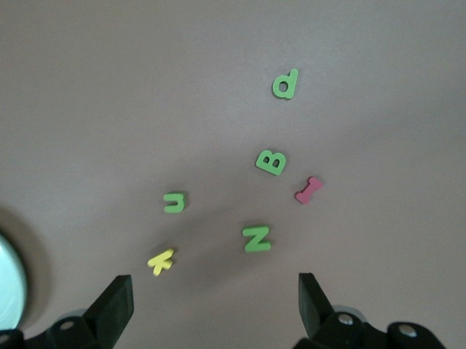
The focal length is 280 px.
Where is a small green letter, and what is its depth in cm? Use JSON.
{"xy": [272, 163], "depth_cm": 33.0}
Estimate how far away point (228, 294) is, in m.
0.361
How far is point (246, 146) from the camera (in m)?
0.329
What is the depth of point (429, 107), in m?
0.313
